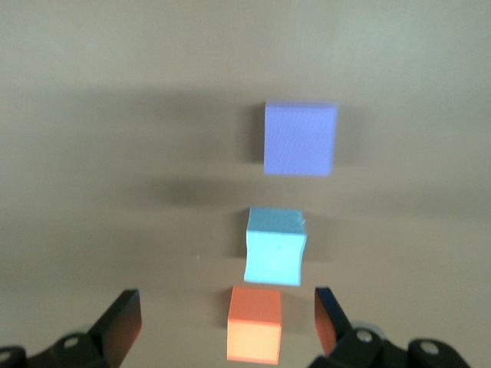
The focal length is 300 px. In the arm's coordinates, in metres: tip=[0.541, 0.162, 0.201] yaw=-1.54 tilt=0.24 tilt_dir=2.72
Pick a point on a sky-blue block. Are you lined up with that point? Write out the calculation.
Sky-blue block: at (275, 234)
Spot straight below the gripper: (254, 182)
Gap right in the image ≈ 0.026 m
Gap up in the image ≈ -0.037 m
Image right, in the arm's axes = (cos(yaw), sin(yaw)) = (cos(-1.54), sin(-1.54)) = (0.031, -1.000)
Image up, in the arm's axes = (-sin(yaw), cos(yaw)) = (1.000, 0.031)
Move = gap right · image right + gap up · image up = 0.026 · (0.031, -1.000) + (-0.037) · (1.000, 0.031) = (-0.036, -0.027) m
Goal = tip + move = (0.541, 0.162) + (-0.036, -0.027) = (0.505, 0.135) m
Distance to move = √((-0.036)² + (-0.027)²) = 0.045 m
Lined up (within 0.02 m)? 0.045 ≥ 0.02, so no
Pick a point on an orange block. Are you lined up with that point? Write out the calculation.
Orange block: at (255, 312)
Spot straight below the gripper: (254, 182)
Gap right in the image ≈ 0.003 m
Gap up in the image ≈ -0.161 m
Image right, in the arm's axes = (cos(yaw), sin(yaw)) = (cos(-1.54), sin(-1.54)) = (0.031, -1.000)
Image up, in the arm's axes = (-sin(yaw), cos(yaw)) = (1.000, 0.031)
Move = gap right · image right + gap up · image up = 0.003 · (0.031, -1.000) + (-0.161) · (1.000, 0.031) = (-0.161, -0.008) m
Goal = tip + move = (0.541, 0.162) + (-0.161, -0.008) = (0.380, 0.154) m
Distance to move = √((-0.161)² + (-0.008)²) = 0.161 m
Lined up (within 0.02 m)? 0.161 ≥ 0.02, so no
